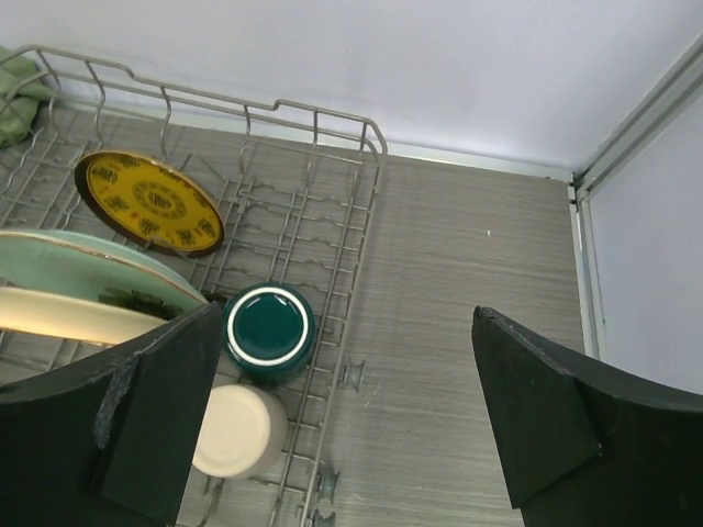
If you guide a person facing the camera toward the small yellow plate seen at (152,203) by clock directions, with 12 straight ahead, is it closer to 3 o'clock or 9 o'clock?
3 o'clock

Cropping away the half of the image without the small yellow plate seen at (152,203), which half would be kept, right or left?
left

